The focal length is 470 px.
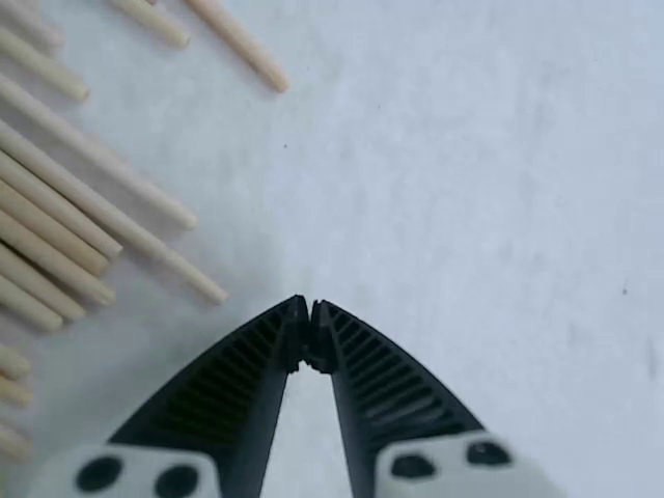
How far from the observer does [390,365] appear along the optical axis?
0.104 metres

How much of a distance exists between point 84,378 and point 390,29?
0.497 feet

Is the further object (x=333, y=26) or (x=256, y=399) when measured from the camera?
(x=333, y=26)

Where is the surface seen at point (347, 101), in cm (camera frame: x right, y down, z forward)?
(0.2, -5.2, 16.4)

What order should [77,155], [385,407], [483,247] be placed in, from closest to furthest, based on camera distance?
1. [385,407]
2. [77,155]
3. [483,247]

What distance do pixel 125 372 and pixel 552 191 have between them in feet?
0.575

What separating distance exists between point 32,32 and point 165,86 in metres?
0.035

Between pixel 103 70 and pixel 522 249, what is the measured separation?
6.43 inches

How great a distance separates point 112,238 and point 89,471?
7.6 cm

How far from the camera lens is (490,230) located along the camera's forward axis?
7.38 inches

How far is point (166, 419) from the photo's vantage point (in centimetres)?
9.0

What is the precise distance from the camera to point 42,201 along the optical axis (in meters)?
0.125

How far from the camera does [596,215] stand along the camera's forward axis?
0.208 meters

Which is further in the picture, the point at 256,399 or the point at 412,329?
the point at 412,329

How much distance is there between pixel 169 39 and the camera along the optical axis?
0.142m

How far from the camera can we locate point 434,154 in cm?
17.7

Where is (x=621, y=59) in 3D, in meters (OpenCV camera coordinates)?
(0.126, -0.085, 0.210)

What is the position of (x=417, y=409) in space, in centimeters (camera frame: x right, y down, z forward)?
(1.5, 3.1, 9.1)

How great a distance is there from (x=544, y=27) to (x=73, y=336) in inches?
8.05

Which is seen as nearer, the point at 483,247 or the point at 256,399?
the point at 256,399

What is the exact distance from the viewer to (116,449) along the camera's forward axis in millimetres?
78

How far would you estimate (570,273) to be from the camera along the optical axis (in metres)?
0.204

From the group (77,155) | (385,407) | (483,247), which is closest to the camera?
(385,407)
